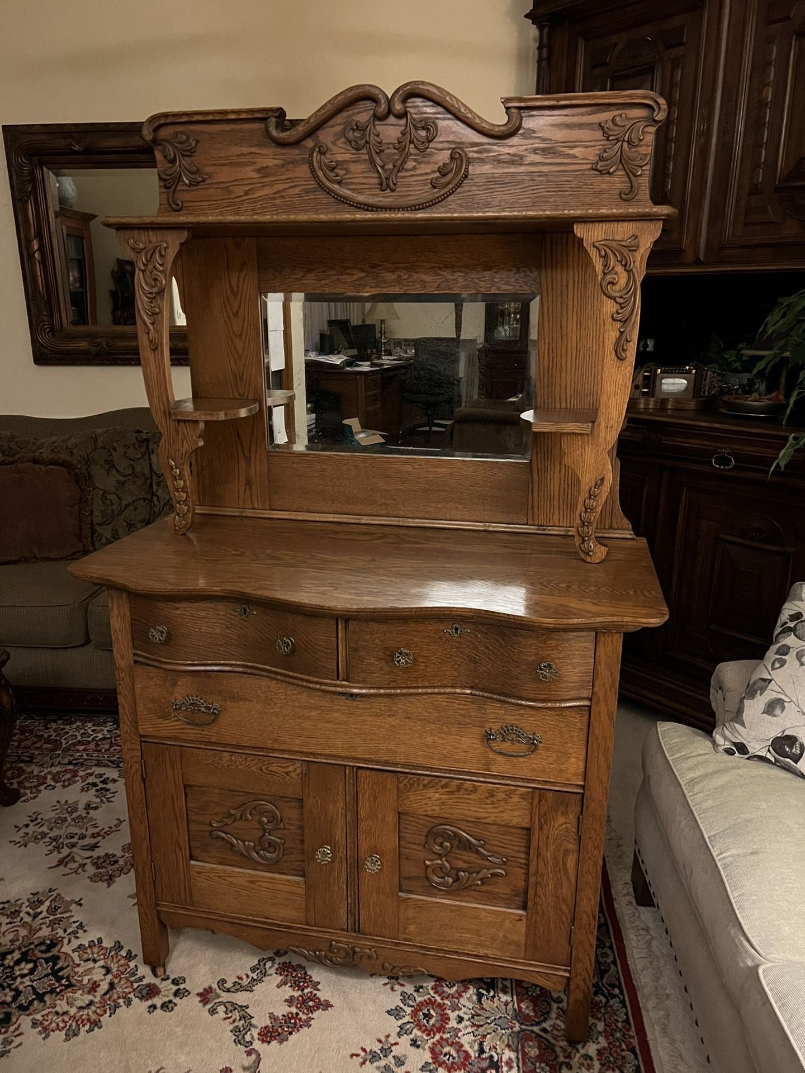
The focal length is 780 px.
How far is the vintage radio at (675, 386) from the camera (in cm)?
272.7
